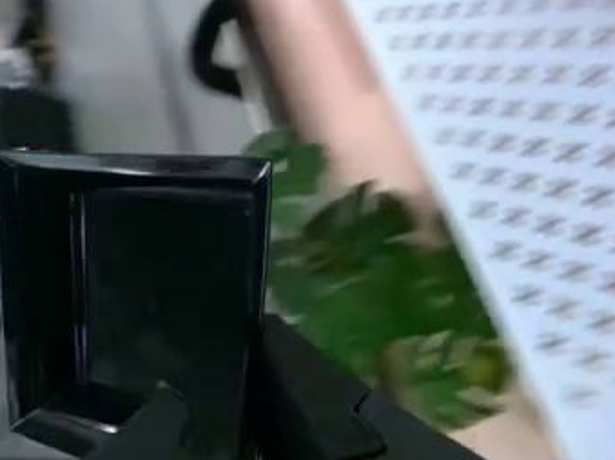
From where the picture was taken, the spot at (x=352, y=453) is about 62 millimetres away.
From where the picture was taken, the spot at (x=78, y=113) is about 3431 millimetres away.
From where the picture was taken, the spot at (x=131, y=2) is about 2965 millimetres away.
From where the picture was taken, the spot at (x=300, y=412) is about 72 millimetres away.
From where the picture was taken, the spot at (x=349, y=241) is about 325 millimetres away.
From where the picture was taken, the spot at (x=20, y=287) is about 106 millimetres away.
